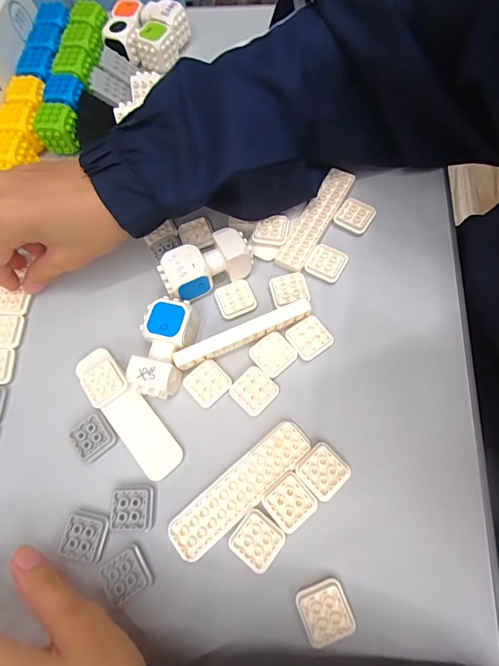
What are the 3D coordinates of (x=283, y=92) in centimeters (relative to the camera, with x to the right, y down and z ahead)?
(2.3, -16.0, 23.4)

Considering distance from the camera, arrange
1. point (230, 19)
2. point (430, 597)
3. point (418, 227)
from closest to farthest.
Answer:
point (430, 597) < point (418, 227) < point (230, 19)

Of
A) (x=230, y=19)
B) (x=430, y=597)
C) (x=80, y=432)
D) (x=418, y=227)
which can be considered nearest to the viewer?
(x=430, y=597)

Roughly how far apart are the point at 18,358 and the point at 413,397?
30.0cm

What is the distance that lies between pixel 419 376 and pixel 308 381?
78 mm

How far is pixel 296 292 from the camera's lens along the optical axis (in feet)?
0.881

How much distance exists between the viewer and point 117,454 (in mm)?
243

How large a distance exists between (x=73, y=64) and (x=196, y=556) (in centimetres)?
43.8

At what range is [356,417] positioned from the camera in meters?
0.247

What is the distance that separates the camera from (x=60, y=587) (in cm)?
19.0

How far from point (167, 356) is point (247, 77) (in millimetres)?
190

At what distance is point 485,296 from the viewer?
0.256 m

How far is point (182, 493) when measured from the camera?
23.1 centimetres

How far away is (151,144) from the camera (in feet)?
0.726

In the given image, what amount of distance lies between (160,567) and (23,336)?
20.0 centimetres

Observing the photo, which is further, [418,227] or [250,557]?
[418,227]

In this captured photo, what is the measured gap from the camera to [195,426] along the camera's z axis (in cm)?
24.5

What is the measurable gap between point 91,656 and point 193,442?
0.114 metres

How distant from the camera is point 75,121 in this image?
322mm

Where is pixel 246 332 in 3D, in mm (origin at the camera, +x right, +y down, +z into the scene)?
(-2, 0, 247)

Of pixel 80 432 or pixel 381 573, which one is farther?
pixel 80 432

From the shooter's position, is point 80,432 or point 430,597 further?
point 80,432

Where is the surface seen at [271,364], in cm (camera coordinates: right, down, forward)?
(1.6, 2.2, 25.0)
